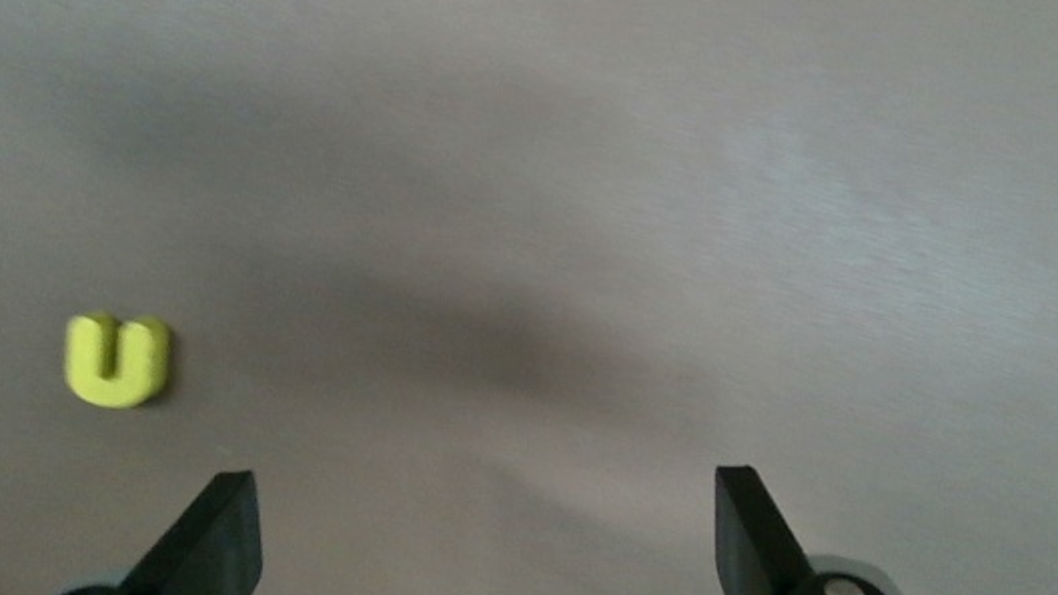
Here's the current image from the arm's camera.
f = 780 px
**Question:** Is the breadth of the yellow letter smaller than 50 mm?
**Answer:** yes

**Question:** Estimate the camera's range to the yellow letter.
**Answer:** 214 mm

